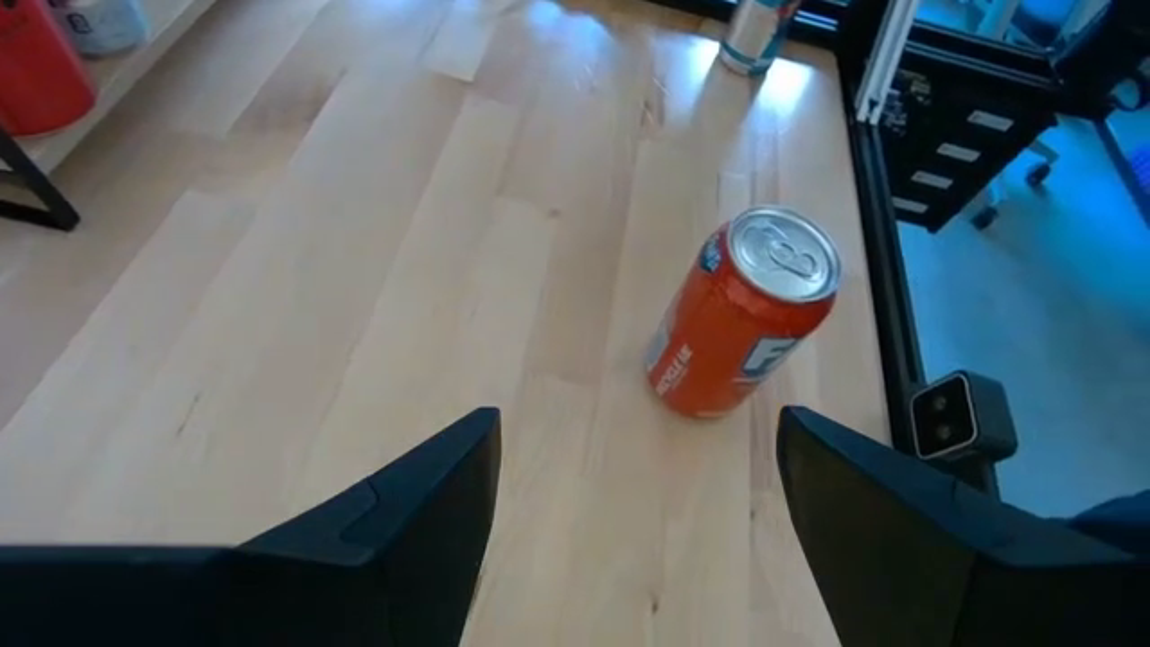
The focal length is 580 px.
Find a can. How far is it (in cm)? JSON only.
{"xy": [751, 302], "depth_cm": 25.3}
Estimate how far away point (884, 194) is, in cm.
48.7
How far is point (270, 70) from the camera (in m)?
0.435
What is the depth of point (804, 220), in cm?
27.2
